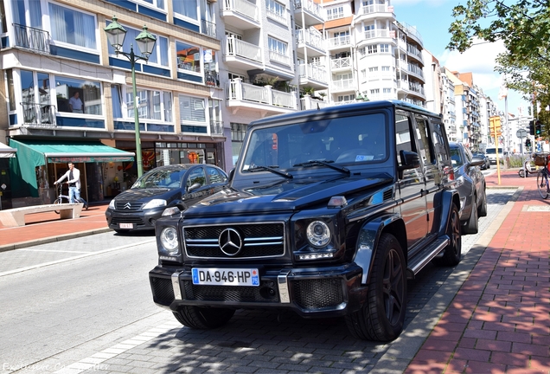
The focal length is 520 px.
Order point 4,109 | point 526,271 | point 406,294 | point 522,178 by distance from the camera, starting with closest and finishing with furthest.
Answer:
point 406,294, point 526,271, point 4,109, point 522,178

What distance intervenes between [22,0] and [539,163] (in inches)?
794

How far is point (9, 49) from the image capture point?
68.0 feet

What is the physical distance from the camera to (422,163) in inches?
225

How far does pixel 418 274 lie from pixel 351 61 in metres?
59.0

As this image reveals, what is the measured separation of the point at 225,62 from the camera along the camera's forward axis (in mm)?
33594

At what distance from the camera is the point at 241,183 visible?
5.10 meters

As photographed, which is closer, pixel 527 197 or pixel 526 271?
pixel 526 271

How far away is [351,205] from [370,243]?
0.99 feet

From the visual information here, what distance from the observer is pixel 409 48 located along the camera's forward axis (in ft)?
257

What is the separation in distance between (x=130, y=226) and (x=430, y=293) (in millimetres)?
8780

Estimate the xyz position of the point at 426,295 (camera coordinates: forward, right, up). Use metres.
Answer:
(5.45, 1.58, -1.13)

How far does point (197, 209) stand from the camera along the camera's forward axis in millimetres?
4059

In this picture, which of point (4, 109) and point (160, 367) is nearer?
point (160, 367)

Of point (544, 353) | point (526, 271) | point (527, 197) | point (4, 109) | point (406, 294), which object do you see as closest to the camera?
point (544, 353)

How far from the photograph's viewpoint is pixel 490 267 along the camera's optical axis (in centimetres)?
636

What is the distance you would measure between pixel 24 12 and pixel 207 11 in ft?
42.8

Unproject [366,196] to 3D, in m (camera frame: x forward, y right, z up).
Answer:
(4.07, 0.71, -0.08)

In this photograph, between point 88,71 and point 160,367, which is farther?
point 88,71

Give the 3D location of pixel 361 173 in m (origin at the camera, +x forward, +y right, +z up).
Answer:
(4.71, 0.77, 0.12)

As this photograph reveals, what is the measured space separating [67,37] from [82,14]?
1.58 meters

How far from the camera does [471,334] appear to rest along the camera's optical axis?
4012mm

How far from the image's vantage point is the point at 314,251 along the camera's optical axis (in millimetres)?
3607
